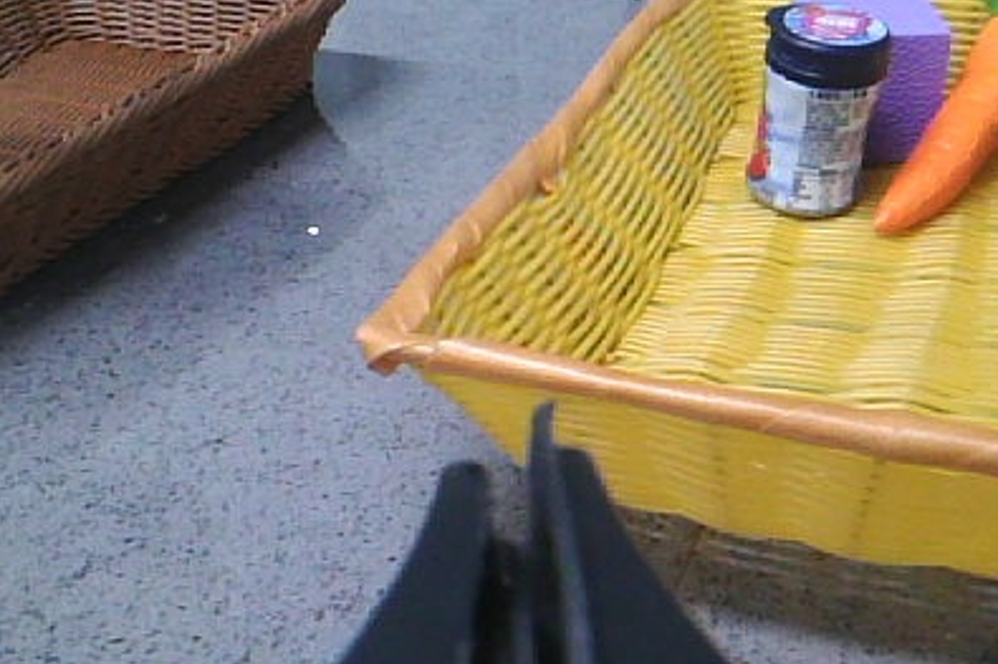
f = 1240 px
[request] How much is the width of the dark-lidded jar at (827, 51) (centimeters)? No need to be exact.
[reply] 4cm.
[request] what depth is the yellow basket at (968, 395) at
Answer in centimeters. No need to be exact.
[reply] 40cm.
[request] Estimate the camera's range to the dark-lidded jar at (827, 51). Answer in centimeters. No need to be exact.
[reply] 48cm.
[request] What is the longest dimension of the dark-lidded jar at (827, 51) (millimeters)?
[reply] 86mm.
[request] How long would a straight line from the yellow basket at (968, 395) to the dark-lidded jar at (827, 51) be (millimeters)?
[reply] 146mm.
